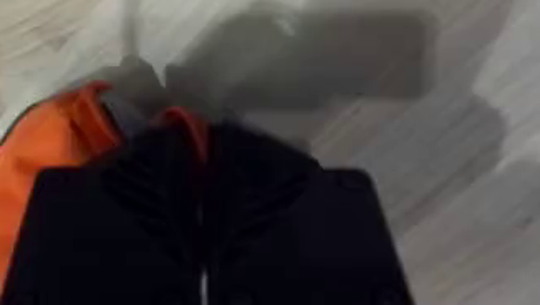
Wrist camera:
true distance the spot at (x=530, y=232) to the spot at (x=52, y=55)	18.3 centimeters
the spot at (x=52, y=55) distance from lens	22.8 centimeters
distance from camera to the spot at (x=192, y=110)	22.5 centimeters
